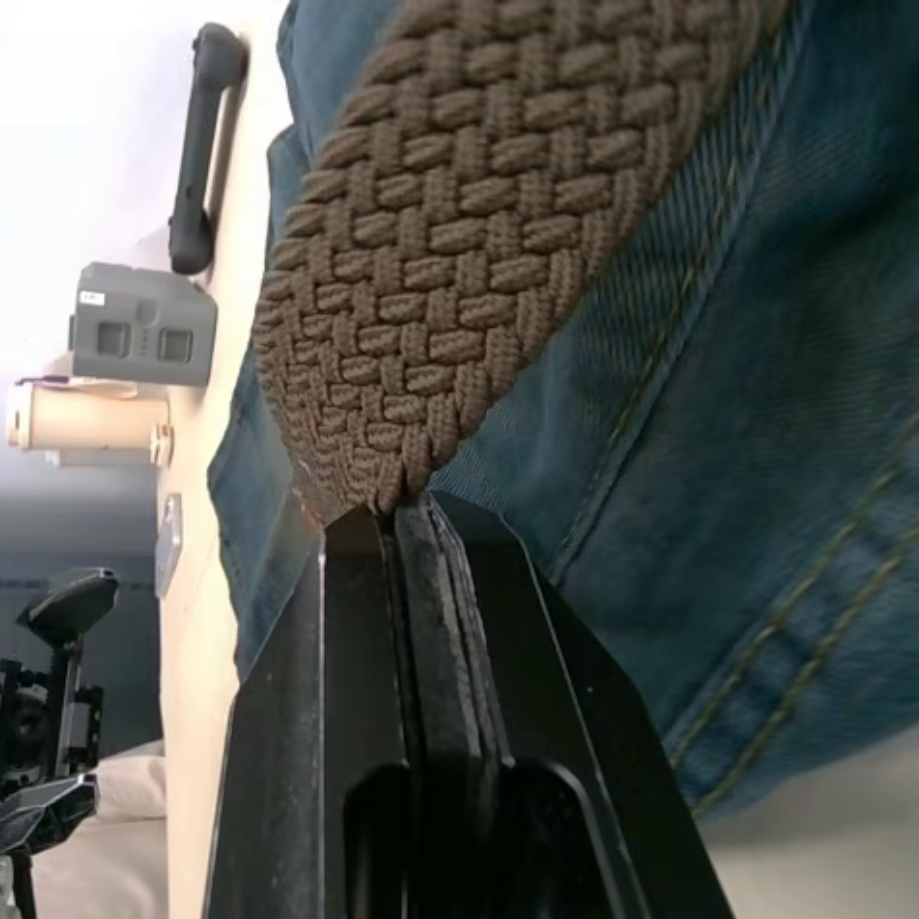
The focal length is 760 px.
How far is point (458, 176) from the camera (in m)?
0.07
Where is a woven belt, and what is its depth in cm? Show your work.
Location: (520, 251)
Opposite edges: (349, 98), (596, 275)
Size in pixels = sqrt((596 - 349)^2 + (275 - 98)^2) = 304 px
Real size: about 3.1 cm
Depth = focal length * real size / size in pixels = 760 * 3.1 / 304 = 7.8 cm
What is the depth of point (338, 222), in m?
0.08
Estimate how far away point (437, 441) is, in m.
0.08
